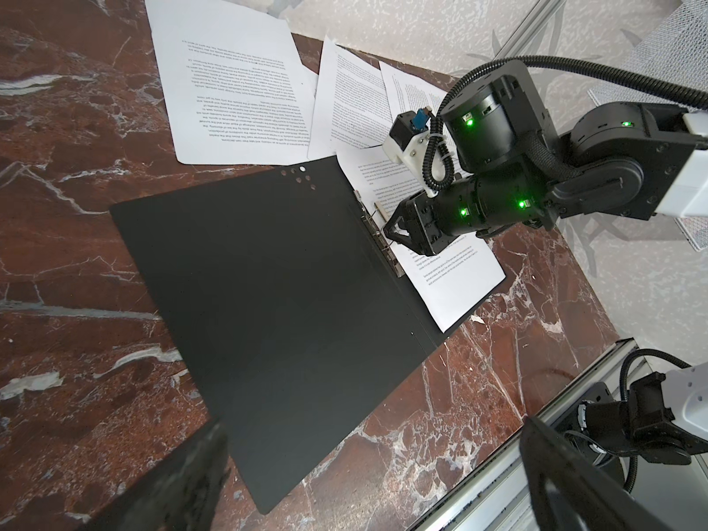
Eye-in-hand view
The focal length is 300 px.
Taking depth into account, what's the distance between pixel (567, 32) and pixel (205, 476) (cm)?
97.7
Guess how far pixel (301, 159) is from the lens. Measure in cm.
43.5
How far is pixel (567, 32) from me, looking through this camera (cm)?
66.4
